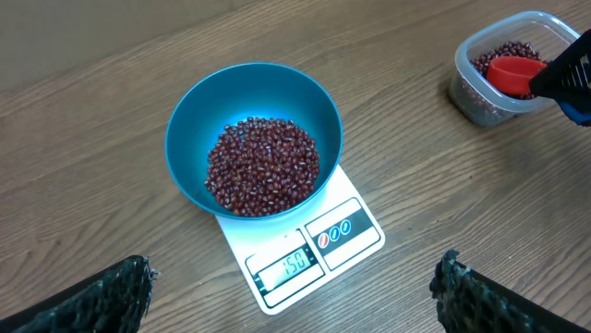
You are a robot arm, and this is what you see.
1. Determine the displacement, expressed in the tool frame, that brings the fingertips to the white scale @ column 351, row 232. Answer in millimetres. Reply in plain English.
You'd move 60 millimeters to the right, 136 millimeters down and 193 millimeters forward.
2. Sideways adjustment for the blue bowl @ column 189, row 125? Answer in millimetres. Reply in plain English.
Best guess: 110 millimeters to the left.
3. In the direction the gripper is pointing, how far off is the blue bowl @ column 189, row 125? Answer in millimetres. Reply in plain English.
The blue bowl @ column 189, row 125 is 226 millimeters ahead.
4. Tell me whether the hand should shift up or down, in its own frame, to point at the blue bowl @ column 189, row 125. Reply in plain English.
For pointing at the blue bowl @ column 189, row 125, the required vertical shift in the gripper's frame is down.
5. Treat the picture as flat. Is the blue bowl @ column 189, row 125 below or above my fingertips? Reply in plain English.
In the picture, the blue bowl @ column 189, row 125 is above the fingertips.
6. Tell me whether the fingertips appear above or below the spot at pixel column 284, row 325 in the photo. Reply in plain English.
In the photo, the fingertips are above the spot at pixel column 284, row 325.
